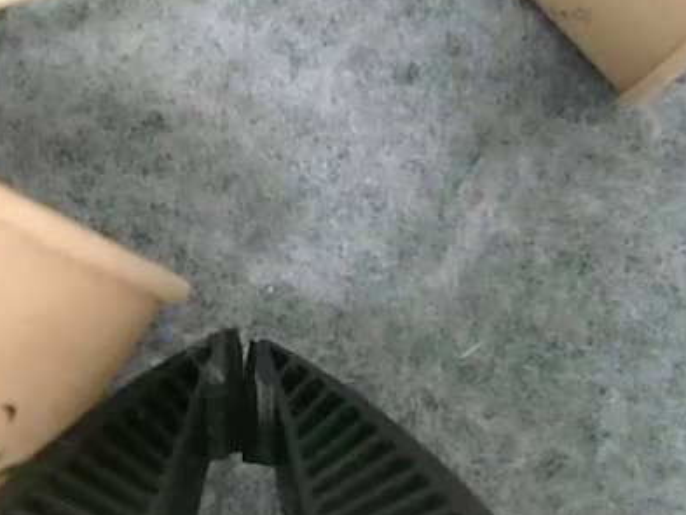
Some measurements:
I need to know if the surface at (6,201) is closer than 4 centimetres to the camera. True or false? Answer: False.
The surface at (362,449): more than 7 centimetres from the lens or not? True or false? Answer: True.
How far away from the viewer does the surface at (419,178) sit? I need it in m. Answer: 0.154 metres.
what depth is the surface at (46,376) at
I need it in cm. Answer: 9.0 centimetres.
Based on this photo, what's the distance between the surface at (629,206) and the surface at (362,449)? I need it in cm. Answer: 9.1 centimetres.
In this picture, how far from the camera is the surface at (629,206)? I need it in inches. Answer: 6.4 inches.
